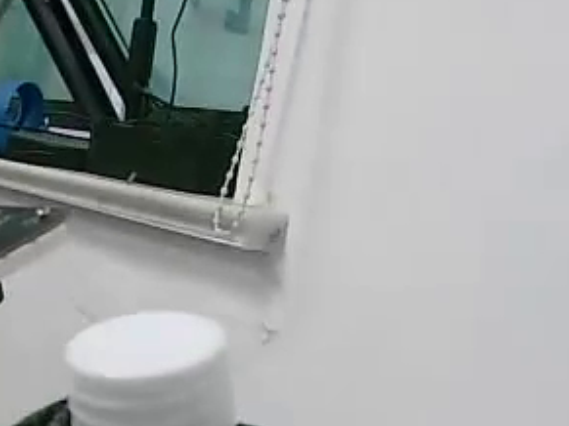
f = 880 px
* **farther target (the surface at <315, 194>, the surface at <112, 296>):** The surface at <112, 296>
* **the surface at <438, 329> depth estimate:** 23 inches
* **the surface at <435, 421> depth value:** 22 inches
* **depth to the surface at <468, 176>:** 23 inches
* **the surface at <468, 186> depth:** 23 inches
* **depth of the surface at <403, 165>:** 24 inches
